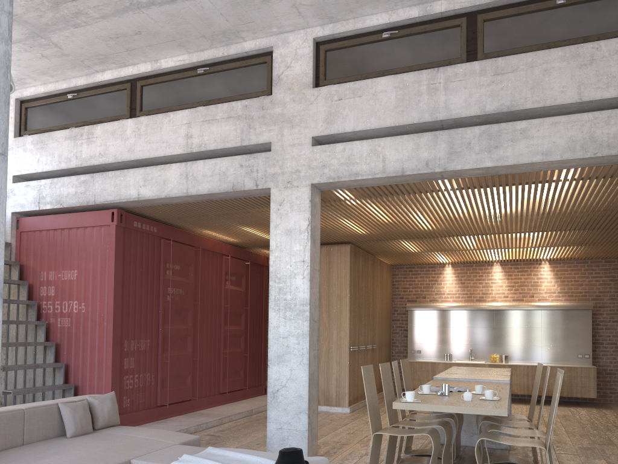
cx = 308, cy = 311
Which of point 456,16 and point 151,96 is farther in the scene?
point 151,96

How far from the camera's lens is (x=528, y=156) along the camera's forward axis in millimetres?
5349

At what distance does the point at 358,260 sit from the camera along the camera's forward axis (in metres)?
10.7

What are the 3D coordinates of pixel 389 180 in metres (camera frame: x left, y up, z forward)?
(-0.92, 1.49, 6.02)

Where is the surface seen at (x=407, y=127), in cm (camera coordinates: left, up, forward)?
(-109, 206, 590)

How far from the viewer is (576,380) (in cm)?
1121

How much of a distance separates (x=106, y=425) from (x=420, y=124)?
468 centimetres

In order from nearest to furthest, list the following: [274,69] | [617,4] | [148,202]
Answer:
[617,4], [274,69], [148,202]

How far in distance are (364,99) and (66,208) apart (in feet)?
15.0

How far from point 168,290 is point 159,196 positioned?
191cm

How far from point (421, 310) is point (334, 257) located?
3.83 metres

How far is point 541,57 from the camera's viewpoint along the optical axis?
17.5 feet

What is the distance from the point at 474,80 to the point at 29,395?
23.5 feet

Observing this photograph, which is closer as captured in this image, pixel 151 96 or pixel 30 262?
pixel 151 96

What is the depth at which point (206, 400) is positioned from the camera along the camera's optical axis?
9.55 m

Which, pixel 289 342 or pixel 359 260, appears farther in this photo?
pixel 359 260

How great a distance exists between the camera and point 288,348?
6226mm

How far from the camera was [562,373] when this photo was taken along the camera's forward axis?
5120 millimetres

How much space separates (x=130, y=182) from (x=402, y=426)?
15.7ft

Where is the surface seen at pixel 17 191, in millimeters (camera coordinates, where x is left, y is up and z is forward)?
(4380, 1808, 7944)

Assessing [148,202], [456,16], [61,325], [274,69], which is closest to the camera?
[456,16]

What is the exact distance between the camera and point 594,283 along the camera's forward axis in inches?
477

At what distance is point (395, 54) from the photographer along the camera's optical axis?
19.7ft
